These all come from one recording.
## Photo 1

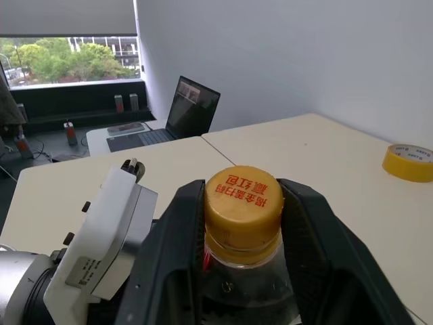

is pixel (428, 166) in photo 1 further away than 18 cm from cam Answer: yes
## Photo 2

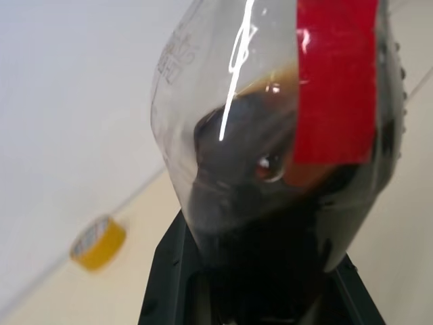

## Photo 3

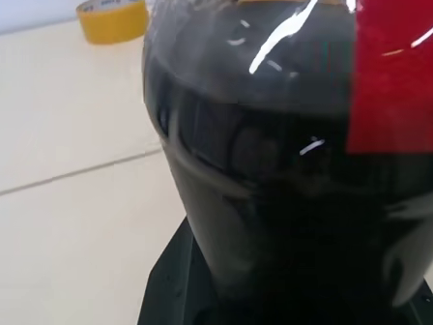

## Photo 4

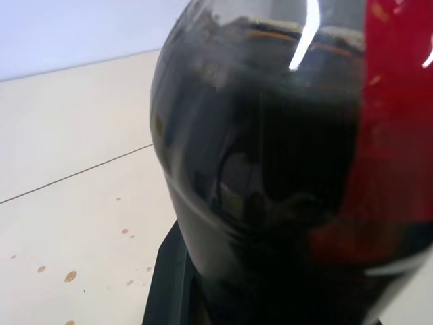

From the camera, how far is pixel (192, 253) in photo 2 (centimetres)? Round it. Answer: 6 cm from the camera.
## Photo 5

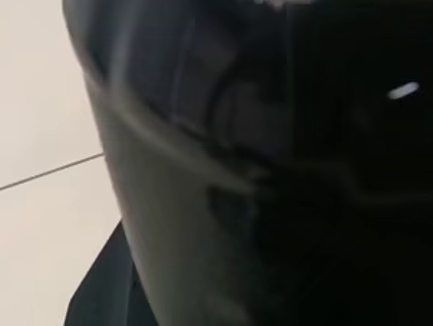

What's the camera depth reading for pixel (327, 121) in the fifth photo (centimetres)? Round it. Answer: It's 10 cm away.
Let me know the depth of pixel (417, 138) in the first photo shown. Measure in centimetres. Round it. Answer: That's 55 cm.
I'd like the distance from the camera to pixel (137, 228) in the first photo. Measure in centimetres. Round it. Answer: Its depth is about 10 cm.
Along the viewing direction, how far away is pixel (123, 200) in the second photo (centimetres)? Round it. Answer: The depth is 53 cm.
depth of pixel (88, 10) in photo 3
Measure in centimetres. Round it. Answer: Approximately 45 cm.
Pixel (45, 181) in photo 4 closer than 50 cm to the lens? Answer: yes
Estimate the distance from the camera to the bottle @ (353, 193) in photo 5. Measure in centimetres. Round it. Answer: It's about 10 cm away.
